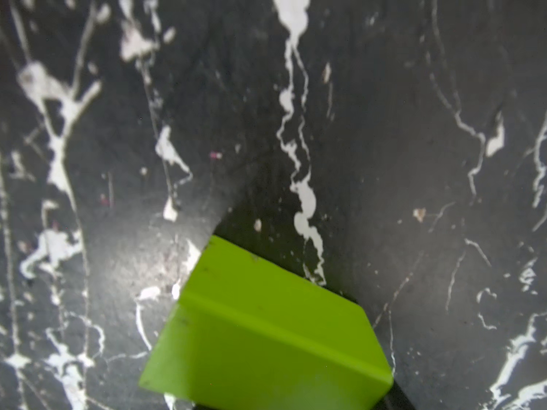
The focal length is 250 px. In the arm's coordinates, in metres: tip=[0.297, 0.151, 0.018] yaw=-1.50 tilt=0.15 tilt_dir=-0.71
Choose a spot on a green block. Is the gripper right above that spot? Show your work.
Green block: at (268, 342)
Spot straight below the gripper: (319, 364)
Error right in the picture ≈ -0.017 m
Error up in the picture ≈ 0.034 m
Picture right, in the arm's axes = (cos(yaw), sin(yaw)) = (cos(-1.50), sin(-1.50)) = (0.071, -0.997)
Picture up, in the arm's axes = (-sin(yaw), cos(yaw)) = (0.997, 0.071)
Move = error right × picture right + error up × picture up = -0.017 × (0.071, -0.997) + 0.034 × (0.997, 0.071) = (0.033, 0.019) m
Goal = tip + move = (0.297, 0.151) + (0.033, 0.019) = (0.330, 0.170) m
Distance to move = √(0.033² + 0.019²) = 0.038 m
Lined up (within 0.02 m)? 0.038 ≥ 0.02, so no
